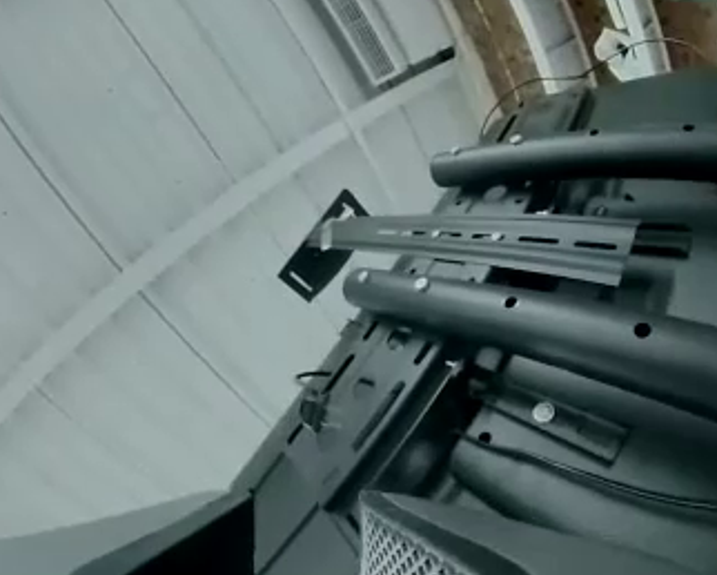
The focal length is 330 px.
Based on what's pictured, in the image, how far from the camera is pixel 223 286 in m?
1.656

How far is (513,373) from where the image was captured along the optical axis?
0.299 m

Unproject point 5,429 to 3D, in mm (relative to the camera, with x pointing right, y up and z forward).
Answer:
(-1721, -661, 1027)

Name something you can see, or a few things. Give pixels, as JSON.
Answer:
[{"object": "thin black lead", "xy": [682, 500]}]

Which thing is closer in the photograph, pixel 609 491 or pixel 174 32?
pixel 609 491

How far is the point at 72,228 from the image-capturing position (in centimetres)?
120.7

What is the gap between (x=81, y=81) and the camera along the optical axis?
1.127 meters

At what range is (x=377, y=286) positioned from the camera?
359mm

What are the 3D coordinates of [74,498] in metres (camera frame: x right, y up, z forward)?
(-1.532, -1.133, 1.230)

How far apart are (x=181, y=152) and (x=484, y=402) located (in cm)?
168.5

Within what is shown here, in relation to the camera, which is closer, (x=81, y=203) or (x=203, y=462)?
(x=81, y=203)

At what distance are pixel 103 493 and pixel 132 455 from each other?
1.019 ft

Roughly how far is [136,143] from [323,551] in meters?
1.725

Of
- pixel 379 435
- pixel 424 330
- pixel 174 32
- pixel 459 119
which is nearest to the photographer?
pixel 379 435

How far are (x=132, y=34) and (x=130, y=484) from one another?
7.769 feet

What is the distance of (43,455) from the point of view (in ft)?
3.745

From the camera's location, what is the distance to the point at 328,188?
1913 millimetres

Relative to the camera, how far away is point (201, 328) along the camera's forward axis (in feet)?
5.279
